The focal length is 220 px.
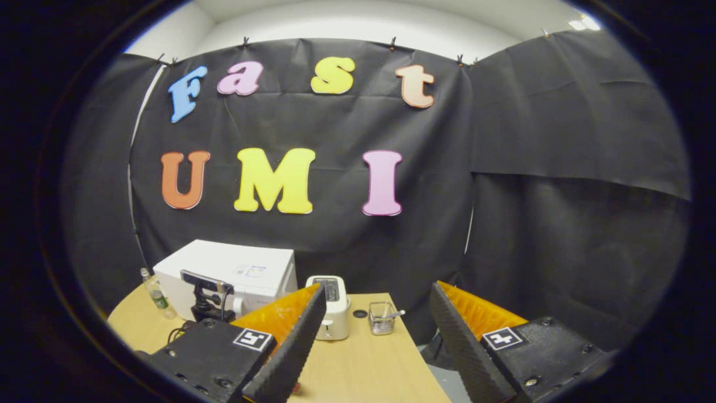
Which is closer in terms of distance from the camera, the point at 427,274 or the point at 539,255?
the point at 539,255

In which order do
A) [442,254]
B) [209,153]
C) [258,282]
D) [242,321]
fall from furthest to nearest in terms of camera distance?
[442,254] → [209,153] → [258,282] → [242,321]

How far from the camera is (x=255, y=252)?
2.117 feet

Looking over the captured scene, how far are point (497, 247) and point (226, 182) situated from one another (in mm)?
1178

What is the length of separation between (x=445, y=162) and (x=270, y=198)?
2.623 ft

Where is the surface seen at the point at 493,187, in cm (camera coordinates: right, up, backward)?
(56.4, 7.1, -73.8)

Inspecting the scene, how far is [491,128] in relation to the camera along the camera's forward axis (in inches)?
28.04

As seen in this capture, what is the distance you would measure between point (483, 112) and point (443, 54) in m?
0.502

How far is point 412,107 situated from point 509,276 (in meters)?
0.925

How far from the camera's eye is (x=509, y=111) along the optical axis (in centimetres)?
59.1

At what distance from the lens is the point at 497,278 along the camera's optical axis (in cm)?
66.0

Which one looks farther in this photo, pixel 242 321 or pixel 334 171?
pixel 334 171

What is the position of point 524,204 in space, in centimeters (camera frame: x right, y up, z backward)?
(58.4, -0.8, -56.0)

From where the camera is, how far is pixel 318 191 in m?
0.851

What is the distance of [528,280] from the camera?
1.625 feet

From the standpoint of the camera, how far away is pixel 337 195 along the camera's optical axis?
85.7 centimetres

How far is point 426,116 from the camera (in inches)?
33.27

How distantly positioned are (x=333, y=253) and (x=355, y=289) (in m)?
0.237

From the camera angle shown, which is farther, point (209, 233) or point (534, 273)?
point (209, 233)

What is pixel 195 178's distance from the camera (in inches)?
28.90

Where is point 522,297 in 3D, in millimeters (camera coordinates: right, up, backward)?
(590, -394, -496)

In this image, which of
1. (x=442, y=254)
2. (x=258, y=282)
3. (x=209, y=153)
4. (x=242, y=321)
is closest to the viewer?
(x=242, y=321)

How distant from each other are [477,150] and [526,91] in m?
0.411
